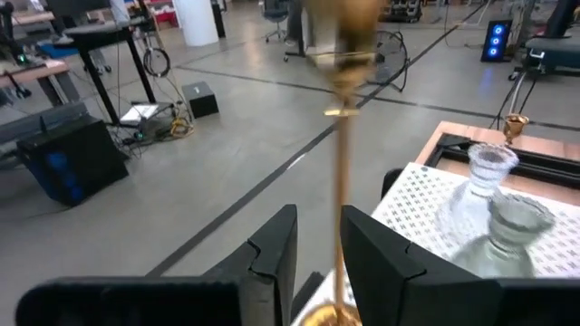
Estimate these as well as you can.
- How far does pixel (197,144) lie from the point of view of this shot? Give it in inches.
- Pixel (197,144) sits about 98.3 in away.
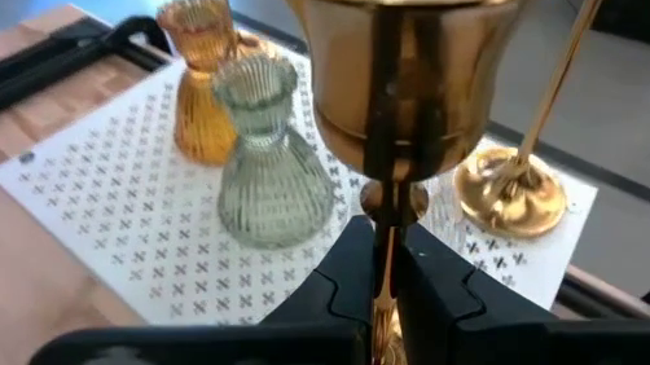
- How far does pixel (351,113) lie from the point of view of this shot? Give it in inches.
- Pixel (351,113) sits about 2.8 in away.
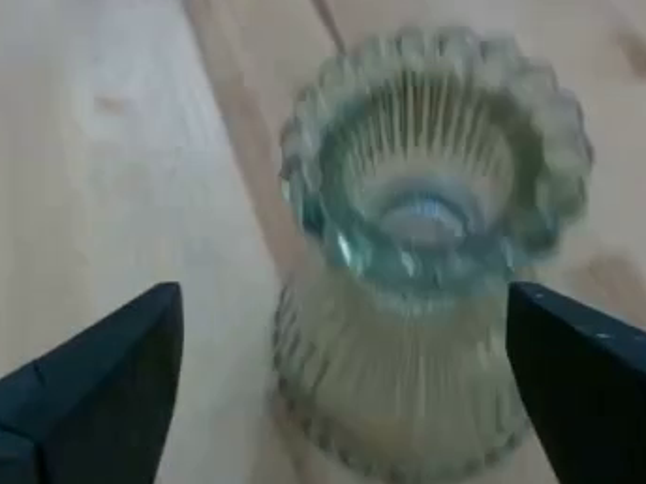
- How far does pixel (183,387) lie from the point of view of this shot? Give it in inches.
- Pixel (183,387) sits about 6.2 in away.
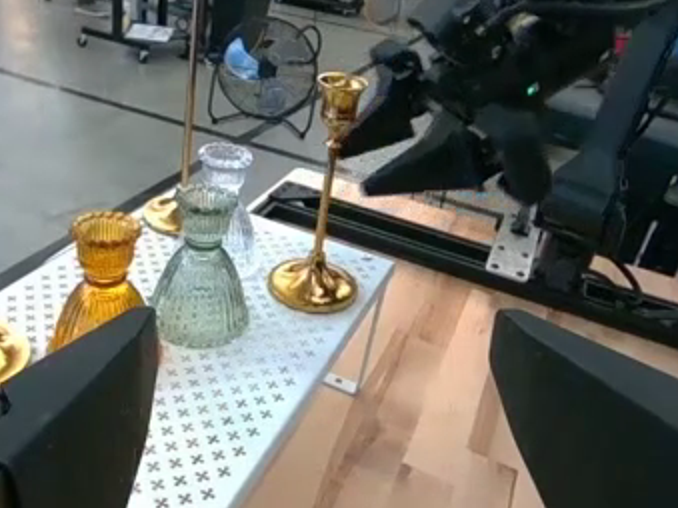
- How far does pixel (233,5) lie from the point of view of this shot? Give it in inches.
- Pixel (233,5) sits about 147.0 in away.
